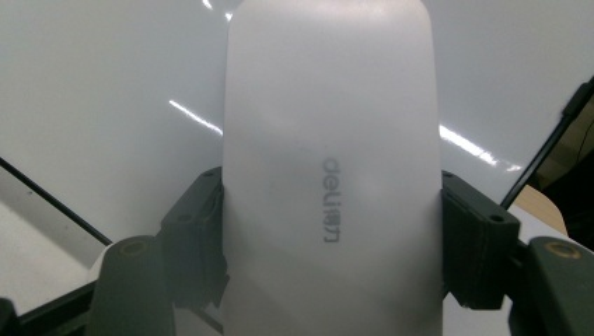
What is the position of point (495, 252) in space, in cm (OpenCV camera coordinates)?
(4.5, 1.9, 6.8)

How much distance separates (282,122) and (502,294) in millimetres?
68

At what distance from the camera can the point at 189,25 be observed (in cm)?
12.0

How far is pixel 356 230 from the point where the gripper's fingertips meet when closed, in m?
0.034

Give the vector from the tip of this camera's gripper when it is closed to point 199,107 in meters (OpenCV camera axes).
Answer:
(-0.046, -0.030, 0.006)

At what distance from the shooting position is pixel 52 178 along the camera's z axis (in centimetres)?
12.7

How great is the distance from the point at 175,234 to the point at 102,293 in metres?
0.018

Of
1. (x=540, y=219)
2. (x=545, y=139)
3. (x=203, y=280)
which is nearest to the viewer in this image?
(x=203, y=280)

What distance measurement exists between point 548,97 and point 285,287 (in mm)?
109

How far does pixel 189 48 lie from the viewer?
0.393 feet

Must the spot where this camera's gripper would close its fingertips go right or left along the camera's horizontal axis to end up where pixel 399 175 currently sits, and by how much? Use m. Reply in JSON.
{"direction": "right", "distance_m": 0.019}

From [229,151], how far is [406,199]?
0.050 m

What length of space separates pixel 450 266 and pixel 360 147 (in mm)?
39

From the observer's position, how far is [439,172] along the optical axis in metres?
0.083

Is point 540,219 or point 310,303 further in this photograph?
point 540,219

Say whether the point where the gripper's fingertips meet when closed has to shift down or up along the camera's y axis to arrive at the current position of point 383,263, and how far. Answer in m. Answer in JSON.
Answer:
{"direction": "down", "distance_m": 0.019}

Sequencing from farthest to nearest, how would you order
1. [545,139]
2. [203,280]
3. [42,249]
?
[42,249]
[545,139]
[203,280]

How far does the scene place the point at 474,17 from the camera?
0.107 m

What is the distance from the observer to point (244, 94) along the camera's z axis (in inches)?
3.38

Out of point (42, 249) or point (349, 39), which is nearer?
point (349, 39)

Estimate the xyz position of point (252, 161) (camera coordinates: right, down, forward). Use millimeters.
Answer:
(-12, -2, 83)

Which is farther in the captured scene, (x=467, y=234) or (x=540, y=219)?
(x=540, y=219)

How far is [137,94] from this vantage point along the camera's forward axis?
0.122 metres

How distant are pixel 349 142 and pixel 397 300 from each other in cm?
4.4

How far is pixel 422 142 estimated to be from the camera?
83 mm

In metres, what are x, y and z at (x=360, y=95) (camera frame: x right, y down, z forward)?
(0.018, -0.020, 0.084)

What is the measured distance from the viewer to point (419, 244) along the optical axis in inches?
3.21
